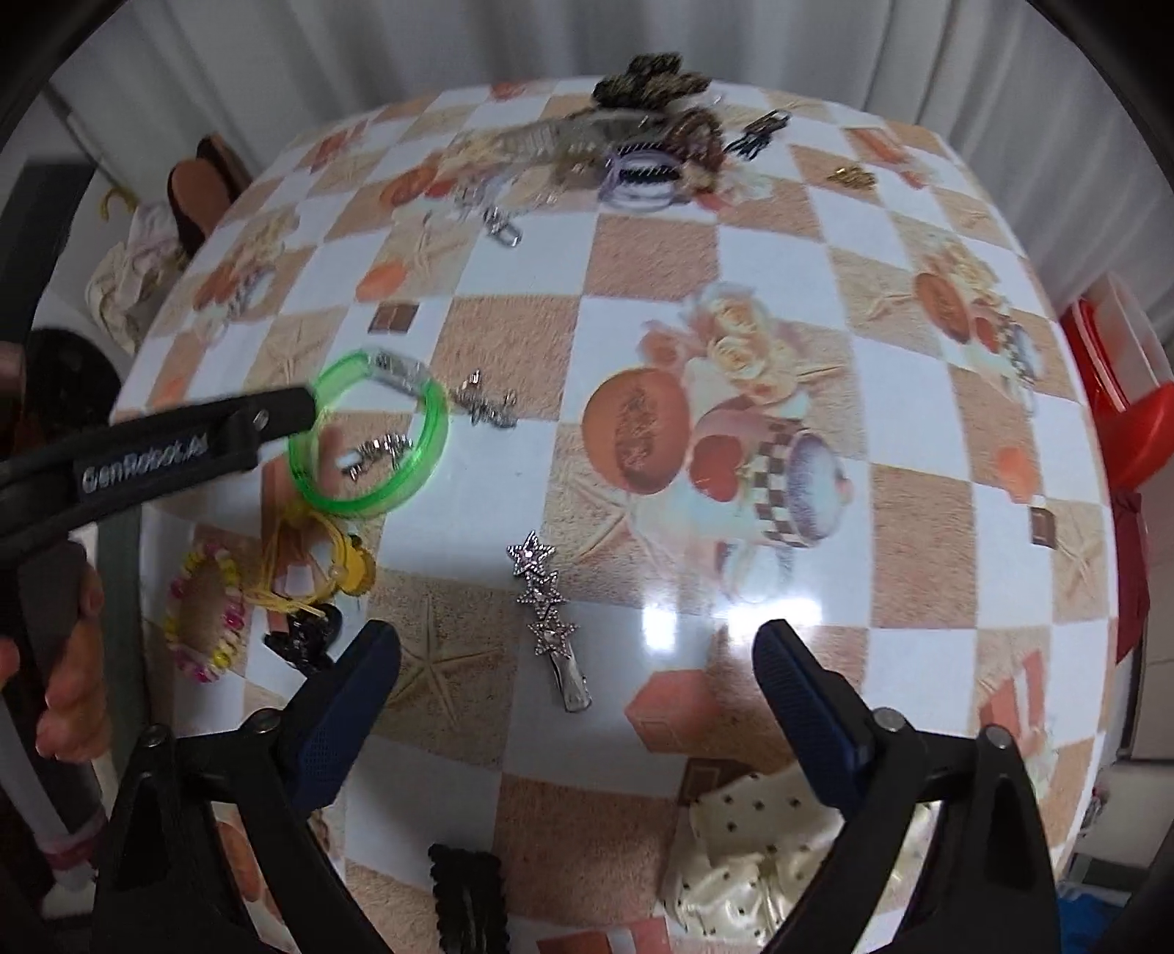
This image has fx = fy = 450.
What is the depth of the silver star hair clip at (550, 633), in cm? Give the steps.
Actual span ≈ 6.5 cm
Opposite edges: (526, 536), (571, 712)
Span in pixels = √((571 - 526)² + (712 - 536)²) = 182 px
Depth = focal length · actual span / span in pixels = 450 · 6.5 / 182 = 16.1 cm
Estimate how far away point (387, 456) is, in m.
0.179
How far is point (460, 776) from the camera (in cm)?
13.9
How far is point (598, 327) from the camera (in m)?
0.187
